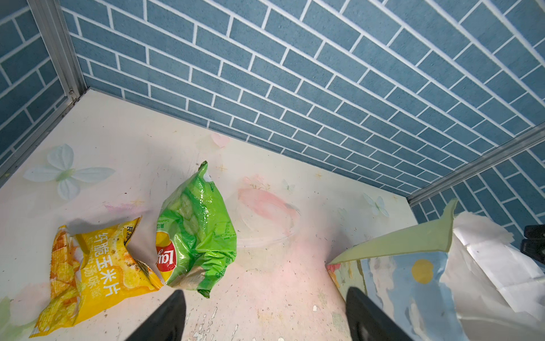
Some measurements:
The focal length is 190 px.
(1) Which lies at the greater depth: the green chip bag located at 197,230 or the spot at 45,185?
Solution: the spot at 45,185
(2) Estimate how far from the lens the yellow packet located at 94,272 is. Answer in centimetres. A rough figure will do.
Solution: around 25 cm
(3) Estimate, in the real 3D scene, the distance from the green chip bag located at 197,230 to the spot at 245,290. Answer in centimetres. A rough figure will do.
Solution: around 17 cm
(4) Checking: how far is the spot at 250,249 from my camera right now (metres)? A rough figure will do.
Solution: around 0.41 m
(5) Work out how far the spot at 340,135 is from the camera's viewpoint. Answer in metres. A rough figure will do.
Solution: around 0.58 m
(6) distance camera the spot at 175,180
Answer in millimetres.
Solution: around 415 mm
